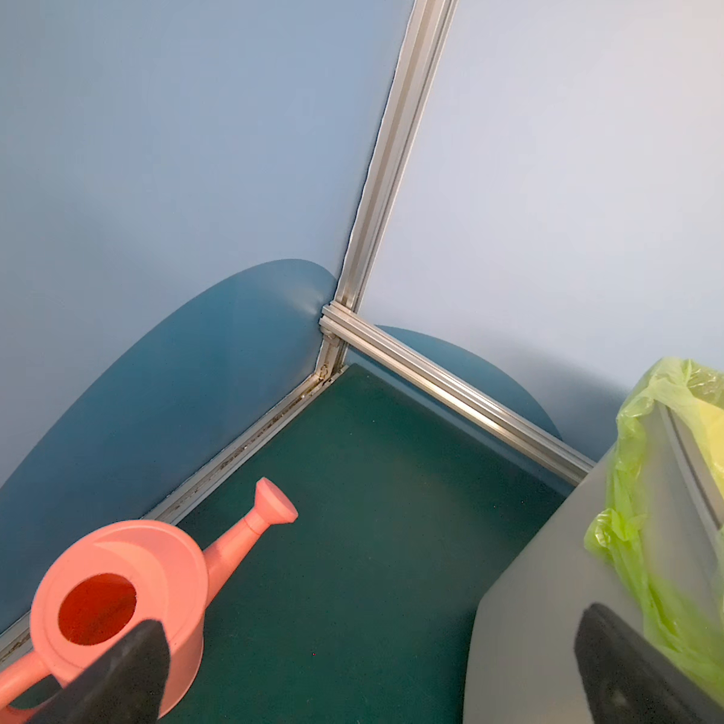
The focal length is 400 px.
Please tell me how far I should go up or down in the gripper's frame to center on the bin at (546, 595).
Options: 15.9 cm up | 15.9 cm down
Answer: 15.9 cm down
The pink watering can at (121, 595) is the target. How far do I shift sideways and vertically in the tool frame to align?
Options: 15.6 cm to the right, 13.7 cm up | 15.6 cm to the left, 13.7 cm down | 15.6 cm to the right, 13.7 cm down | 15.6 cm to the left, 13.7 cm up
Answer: 15.6 cm to the left, 13.7 cm down
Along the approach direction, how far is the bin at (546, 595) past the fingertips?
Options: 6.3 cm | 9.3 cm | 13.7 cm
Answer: 13.7 cm
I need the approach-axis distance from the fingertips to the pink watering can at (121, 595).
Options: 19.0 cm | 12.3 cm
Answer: 12.3 cm
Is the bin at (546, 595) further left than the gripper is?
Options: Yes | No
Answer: No
